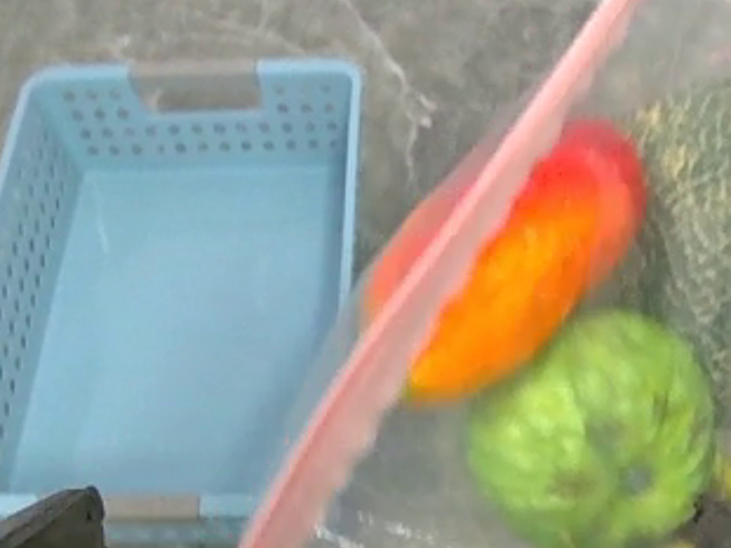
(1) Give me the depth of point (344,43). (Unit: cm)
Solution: About 77.4 centimeters
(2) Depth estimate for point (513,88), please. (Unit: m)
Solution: About 0.731 meters
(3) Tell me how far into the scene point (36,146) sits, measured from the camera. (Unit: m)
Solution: About 0.658 meters
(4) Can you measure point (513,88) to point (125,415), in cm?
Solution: About 35.0 centimeters
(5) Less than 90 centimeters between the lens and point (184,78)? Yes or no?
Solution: Yes
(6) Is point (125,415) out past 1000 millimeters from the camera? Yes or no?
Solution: No
